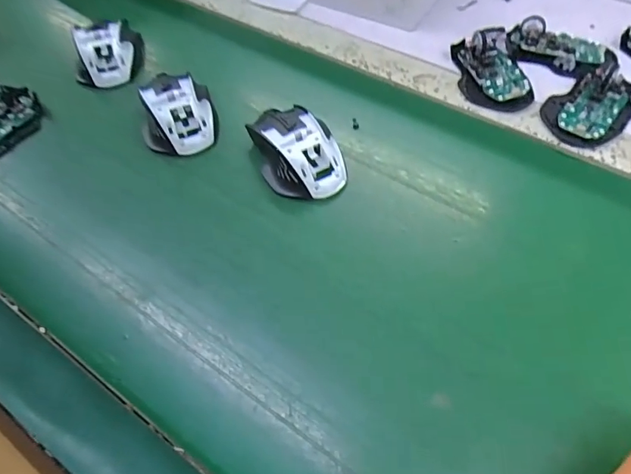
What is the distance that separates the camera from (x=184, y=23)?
58.5cm

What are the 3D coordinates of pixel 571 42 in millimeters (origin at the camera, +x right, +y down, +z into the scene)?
(291, -221, 523)

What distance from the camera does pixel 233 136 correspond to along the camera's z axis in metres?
0.464

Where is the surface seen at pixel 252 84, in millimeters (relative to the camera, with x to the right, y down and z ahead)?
(-70, -170, 511)

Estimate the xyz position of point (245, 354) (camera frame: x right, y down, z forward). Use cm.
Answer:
(-5.1, 8.6, 33.5)

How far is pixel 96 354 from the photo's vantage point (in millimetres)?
342

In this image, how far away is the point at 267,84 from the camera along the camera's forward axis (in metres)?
0.511

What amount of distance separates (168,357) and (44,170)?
26.0 cm

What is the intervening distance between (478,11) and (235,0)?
1.034 ft

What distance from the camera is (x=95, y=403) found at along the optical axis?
31.3 centimetres

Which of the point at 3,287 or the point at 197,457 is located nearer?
the point at 197,457

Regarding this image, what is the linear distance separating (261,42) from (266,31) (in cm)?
2.8

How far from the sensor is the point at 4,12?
61.4cm

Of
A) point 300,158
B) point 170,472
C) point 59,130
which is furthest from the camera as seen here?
point 59,130

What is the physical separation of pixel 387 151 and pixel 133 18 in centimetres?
39.2

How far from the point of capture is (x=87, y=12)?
0.618 m

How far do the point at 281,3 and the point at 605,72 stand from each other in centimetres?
38.7

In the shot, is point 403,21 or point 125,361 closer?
point 125,361

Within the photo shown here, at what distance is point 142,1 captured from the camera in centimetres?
62.4

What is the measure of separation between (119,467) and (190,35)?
484 mm

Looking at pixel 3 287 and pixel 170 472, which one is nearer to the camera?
pixel 170 472

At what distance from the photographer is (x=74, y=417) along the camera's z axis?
30.2 centimetres

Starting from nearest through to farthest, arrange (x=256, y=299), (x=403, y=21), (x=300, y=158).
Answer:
(x=256, y=299)
(x=300, y=158)
(x=403, y=21)
